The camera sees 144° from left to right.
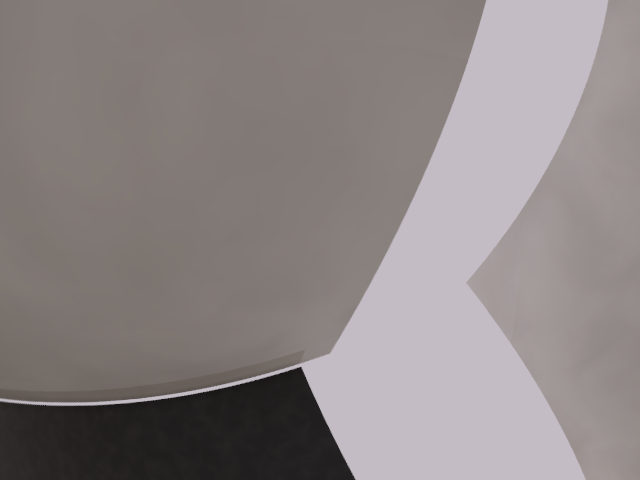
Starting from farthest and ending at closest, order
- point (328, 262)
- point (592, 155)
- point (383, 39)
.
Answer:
point (592, 155), point (328, 262), point (383, 39)

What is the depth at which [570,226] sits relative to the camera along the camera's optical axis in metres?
0.576

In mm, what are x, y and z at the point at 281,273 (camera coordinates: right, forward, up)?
(-52, 341, -45)

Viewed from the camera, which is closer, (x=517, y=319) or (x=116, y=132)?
(x=116, y=132)

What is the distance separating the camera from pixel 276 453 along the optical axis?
0.490 meters

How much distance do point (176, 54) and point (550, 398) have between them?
4.671ft

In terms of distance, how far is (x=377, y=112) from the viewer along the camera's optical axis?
22.2 centimetres

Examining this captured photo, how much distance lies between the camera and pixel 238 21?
0.400 feet

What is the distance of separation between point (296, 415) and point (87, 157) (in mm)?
712

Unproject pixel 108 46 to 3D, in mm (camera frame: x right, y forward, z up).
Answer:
(-139, 91, 127)

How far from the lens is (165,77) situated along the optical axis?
12.9 cm

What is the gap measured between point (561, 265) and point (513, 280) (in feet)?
0.753

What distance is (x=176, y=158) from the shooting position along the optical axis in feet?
0.576

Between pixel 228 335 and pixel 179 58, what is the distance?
1.349 feet

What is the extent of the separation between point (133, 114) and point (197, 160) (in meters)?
0.067

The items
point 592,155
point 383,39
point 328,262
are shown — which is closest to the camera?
point 383,39

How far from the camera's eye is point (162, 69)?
0.405ft

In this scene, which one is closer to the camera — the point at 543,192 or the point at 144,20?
the point at 144,20

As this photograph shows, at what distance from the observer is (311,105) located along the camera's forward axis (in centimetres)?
19.3

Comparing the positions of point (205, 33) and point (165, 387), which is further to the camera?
point (165, 387)

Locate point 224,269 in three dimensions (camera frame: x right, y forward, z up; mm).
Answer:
(-114, 289, -35)

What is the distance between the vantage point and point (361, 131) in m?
0.231

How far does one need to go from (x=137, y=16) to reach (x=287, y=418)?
790mm
